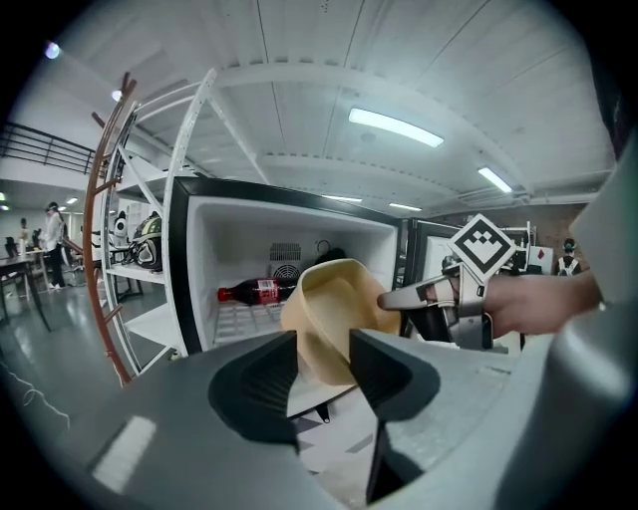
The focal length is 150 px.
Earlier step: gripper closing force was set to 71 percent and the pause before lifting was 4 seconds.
> What's the depth to the cola bottle at (254, 292), in inches?
11.9
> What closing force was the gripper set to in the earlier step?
71 percent
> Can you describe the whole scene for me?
A gripper is in front of a small open fridge in a large indoor space with a white ceiling and strip lights. A container is by the gripper's jaws, a hand wearing a device with a black and white marker is on the right, and a bottle is in the fridge. A white metal frame with shelves stands on the left, and a person is further back.
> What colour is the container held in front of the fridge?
The container is a pale tan or yellowish colour.
> Check which of point (349, 282) and point (384, 176) is farther from the camera.
point (384, 176)
> nearer the camera? point (241, 126) or point (190, 190)
point (190, 190)
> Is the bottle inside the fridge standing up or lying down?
The bottle is lying on its side.
